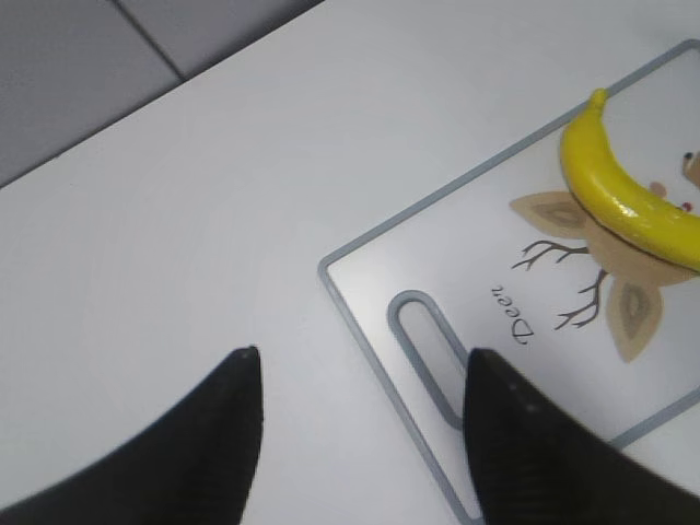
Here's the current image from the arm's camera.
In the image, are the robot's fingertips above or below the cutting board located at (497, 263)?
Below.
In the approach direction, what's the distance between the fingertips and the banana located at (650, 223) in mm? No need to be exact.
252mm.
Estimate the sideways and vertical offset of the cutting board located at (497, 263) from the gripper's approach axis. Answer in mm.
107mm right, 84mm down.
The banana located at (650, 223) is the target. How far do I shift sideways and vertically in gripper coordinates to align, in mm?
199mm right, 43mm down.
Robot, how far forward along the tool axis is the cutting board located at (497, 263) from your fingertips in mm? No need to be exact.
281mm.
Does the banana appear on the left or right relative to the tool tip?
Right.
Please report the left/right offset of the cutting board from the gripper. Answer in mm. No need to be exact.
107mm right.
